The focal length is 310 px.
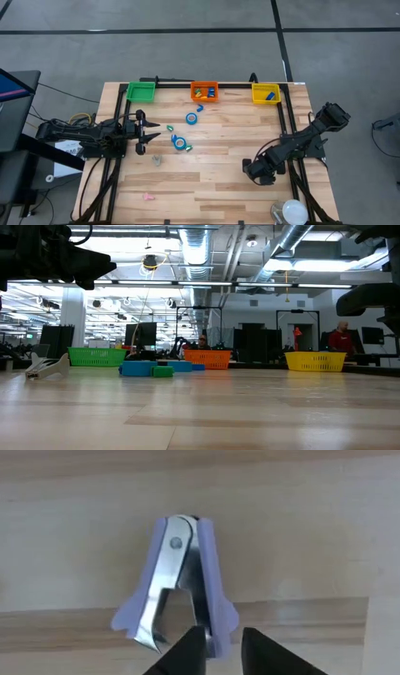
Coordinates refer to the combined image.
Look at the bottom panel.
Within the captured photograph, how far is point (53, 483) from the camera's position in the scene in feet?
0.39

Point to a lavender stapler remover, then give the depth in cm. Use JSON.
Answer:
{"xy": [176, 590], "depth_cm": 11.7}

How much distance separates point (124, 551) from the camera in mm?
125

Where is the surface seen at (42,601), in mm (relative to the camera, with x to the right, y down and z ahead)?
(-67, 17, 130)

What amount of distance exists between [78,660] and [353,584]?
0.404ft

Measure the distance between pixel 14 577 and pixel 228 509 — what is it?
93 mm

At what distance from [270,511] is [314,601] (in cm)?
4.2

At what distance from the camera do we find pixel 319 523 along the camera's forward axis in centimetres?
12.2

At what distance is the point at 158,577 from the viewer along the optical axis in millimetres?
114

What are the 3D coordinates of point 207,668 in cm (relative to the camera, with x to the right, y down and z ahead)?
(0.4, 4.8, 13.7)

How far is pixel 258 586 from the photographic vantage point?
0.420 ft

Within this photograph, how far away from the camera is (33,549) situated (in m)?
0.12

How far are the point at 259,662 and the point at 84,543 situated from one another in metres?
0.08

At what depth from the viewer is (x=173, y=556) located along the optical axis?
0.11 m

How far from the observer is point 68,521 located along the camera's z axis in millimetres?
123
